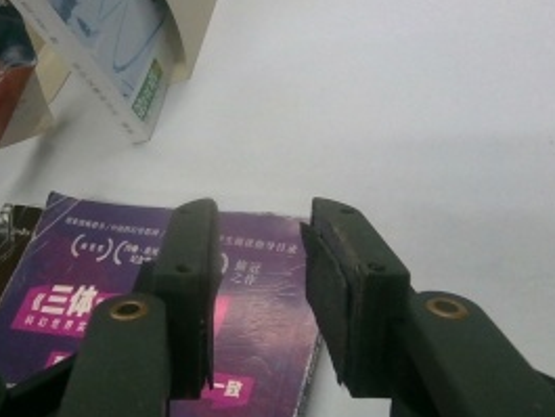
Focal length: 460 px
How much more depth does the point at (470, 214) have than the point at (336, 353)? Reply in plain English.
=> The point at (470, 214) is more remote from the camera than the point at (336, 353) by 10.4 centimetres.
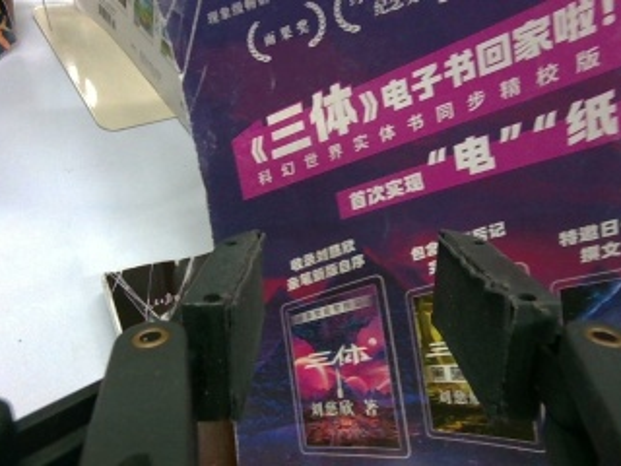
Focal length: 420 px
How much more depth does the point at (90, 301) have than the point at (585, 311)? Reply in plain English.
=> The point at (90, 301) is more remote from the camera than the point at (585, 311) by 6.4 centimetres.
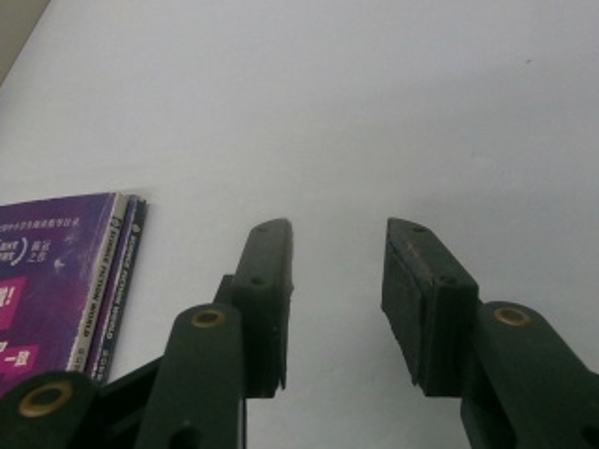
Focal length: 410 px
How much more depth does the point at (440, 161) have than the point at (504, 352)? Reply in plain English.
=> The point at (440, 161) is more remote from the camera than the point at (504, 352) by 8.5 centimetres.
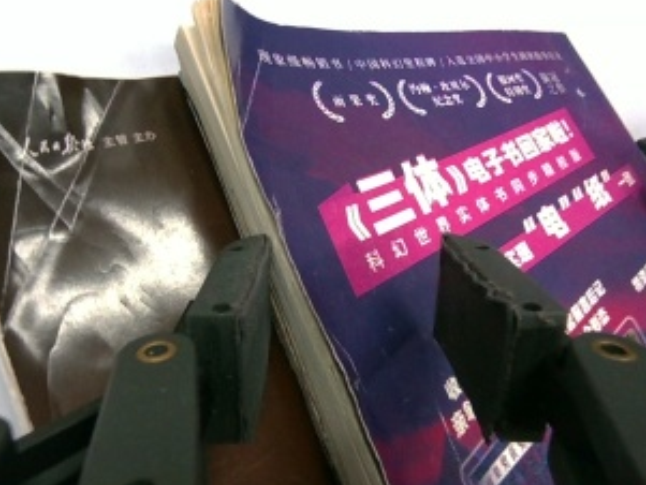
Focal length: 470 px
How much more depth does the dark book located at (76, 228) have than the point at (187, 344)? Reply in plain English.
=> The dark book located at (76, 228) is more remote from the camera than the point at (187, 344) by 3.6 centimetres.
